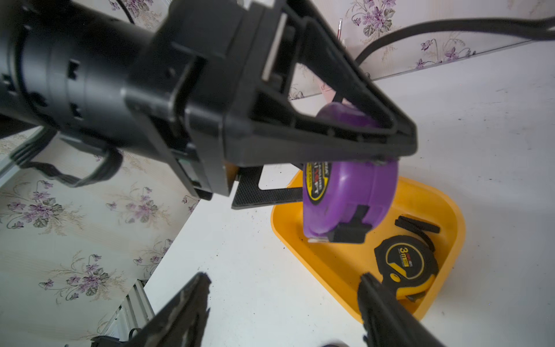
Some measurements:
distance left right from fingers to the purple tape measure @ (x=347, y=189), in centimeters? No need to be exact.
It comes to 3 cm to the right.
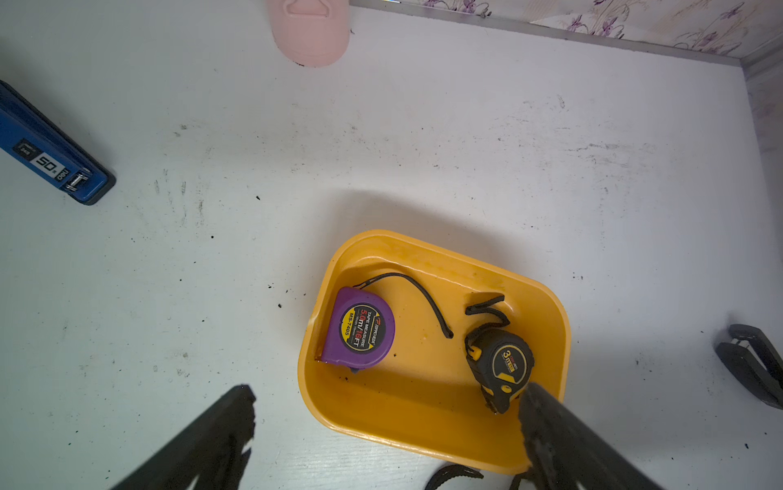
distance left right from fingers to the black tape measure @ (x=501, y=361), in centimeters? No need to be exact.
It comes to 12 cm to the right.
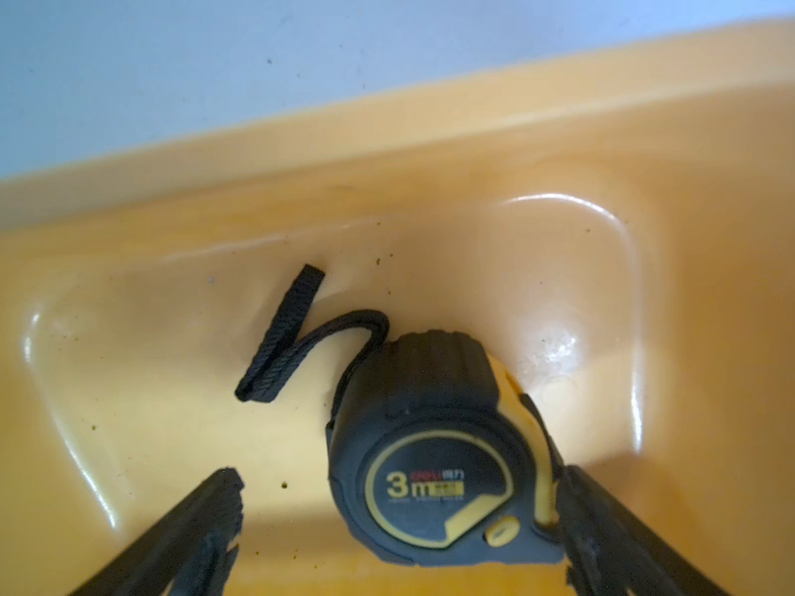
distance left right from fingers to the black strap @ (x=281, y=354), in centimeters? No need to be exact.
It comes to 4 cm to the left.
